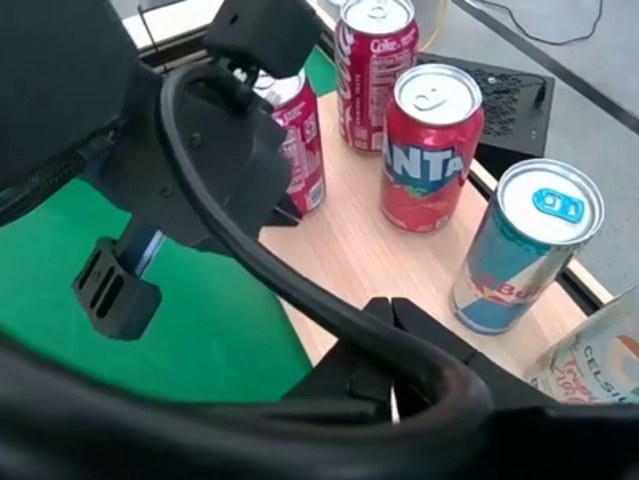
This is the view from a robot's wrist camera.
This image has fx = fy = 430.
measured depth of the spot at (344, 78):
13.4 inches
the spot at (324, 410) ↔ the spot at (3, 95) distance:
3.6 inches
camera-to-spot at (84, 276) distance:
9.2 inches
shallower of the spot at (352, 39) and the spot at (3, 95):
the spot at (3, 95)
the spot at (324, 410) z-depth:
2.2 inches
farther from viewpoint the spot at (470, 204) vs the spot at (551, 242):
the spot at (470, 204)
